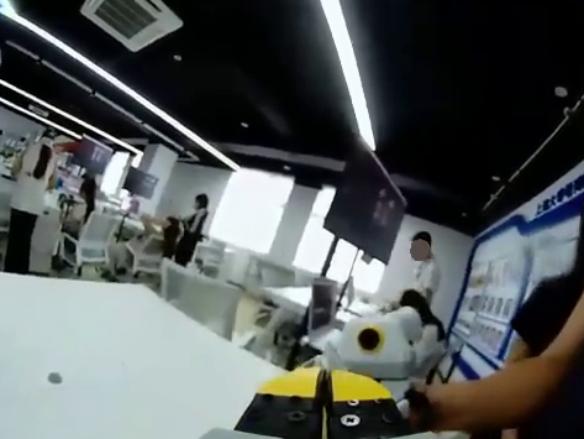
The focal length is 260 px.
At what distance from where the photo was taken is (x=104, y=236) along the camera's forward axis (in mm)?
2222

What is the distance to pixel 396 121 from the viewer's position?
257.7 centimetres

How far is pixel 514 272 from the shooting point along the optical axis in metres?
1.914

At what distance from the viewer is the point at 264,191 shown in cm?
548.0

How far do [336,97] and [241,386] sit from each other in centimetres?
281.5

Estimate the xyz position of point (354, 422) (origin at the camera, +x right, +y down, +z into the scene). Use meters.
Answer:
(0.017, 0.059, 0.058)

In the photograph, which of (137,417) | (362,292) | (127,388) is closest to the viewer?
(137,417)

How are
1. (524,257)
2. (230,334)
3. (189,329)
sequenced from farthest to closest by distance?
(524,257) → (230,334) → (189,329)

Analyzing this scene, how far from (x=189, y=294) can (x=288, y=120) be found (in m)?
2.990

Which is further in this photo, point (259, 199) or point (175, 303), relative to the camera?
point (259, 199)

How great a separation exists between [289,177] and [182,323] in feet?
15.441

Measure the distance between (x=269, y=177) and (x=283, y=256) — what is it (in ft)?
5.703

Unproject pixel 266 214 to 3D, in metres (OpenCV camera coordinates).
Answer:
(-0.529, -0.102, 5.320)

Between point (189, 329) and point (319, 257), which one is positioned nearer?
point (189, 329)

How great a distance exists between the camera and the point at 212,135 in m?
4.717

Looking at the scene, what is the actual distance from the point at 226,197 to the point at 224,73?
129.99 inches

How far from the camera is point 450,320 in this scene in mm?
3542

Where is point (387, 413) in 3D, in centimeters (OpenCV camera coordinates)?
(2.8, 5.9, 6.0)

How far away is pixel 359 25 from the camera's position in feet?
4.991

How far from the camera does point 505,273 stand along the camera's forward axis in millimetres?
2120

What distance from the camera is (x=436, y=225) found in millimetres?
4206

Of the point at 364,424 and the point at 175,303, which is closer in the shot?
the point at 364,424

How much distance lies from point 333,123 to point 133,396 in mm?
3393
